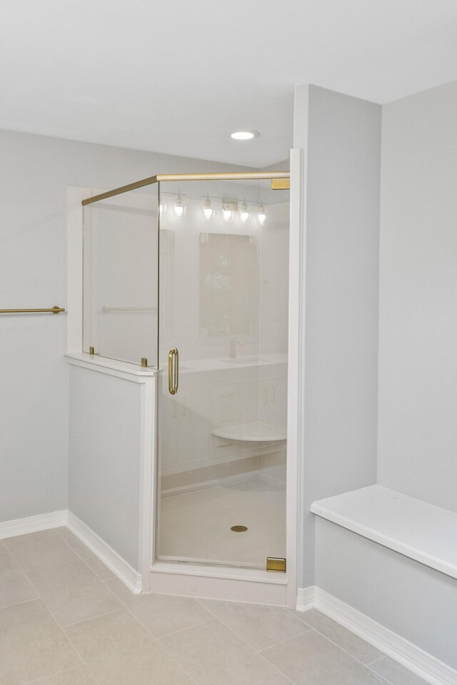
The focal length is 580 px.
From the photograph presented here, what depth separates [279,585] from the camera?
2.52m

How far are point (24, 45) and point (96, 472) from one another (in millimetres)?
2021

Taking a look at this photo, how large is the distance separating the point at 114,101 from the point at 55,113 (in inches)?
14.4

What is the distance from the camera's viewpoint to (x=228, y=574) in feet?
8.43

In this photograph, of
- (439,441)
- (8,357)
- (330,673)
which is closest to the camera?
(330,673)

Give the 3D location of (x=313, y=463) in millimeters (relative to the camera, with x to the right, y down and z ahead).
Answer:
(367, 524, 2521)

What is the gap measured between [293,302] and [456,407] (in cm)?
80

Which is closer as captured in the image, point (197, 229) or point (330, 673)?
point (330, 673)

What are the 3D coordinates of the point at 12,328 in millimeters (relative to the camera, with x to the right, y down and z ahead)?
(-1184, -76, 3191)

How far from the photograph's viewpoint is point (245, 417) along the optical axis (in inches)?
101

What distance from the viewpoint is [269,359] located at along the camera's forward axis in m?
2.53

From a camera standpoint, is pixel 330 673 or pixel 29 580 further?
pixel 29 580

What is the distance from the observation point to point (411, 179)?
2.55 meters

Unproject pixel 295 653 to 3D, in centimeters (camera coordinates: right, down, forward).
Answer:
(25, 117, 220)

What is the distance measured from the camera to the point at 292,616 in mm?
2457

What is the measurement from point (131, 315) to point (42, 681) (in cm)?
159

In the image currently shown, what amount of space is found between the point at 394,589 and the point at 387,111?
203 cm

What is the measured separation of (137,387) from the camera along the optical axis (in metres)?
2.69

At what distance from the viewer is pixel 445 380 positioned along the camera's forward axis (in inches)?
96.2

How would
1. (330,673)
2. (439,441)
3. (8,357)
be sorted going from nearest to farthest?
(330,673)
(439,441)
(8,357)

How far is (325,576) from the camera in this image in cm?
251

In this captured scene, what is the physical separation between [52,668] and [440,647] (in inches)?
55.0

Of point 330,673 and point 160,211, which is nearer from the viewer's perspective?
point 330,673
